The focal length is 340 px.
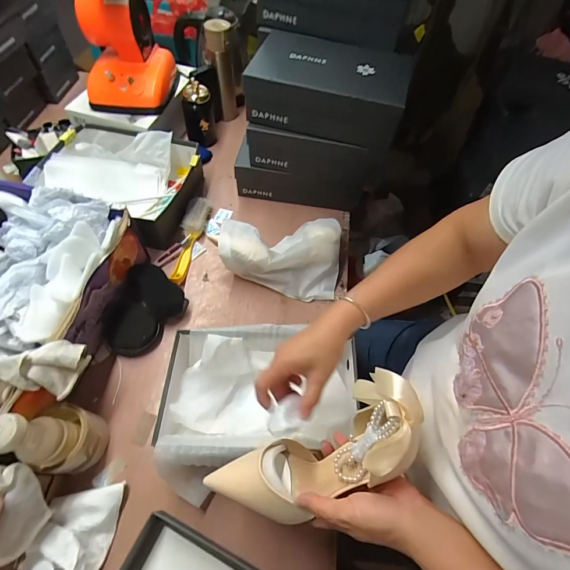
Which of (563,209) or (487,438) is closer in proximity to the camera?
(563,209)

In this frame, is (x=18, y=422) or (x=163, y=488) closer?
(x=18, y=422)

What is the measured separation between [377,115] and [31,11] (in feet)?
3.046

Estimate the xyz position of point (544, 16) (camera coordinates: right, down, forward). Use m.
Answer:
(0.686, -0.711, 0.876)

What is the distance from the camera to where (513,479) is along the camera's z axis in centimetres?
23.7

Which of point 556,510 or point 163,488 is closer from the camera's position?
point 556,510

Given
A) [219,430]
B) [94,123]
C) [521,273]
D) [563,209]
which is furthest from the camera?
[94,123]

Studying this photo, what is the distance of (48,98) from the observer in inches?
37.14

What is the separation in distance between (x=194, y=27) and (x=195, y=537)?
3.548 ft

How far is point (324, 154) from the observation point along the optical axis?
684 millimetres

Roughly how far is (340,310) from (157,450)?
0.313 meters

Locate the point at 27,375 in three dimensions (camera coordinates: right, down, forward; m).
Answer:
(-0.340, 0.119, 0.446)

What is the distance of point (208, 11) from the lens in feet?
2.755

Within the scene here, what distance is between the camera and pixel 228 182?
0.878m

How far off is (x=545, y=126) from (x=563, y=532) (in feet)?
3.516

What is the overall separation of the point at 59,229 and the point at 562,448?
65.8 centimetres

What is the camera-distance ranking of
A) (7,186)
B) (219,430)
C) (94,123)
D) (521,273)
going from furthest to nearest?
(94,123), (7,186), (219,430), (521,273)

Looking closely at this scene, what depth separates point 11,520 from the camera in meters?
0.405

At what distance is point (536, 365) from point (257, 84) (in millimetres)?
608

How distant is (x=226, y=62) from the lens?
0.881 m

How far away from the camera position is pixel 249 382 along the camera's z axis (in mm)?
584

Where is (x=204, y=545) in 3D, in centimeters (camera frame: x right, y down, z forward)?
(-9.7, 31.0, 40.7)

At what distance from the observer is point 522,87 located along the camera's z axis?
865mm
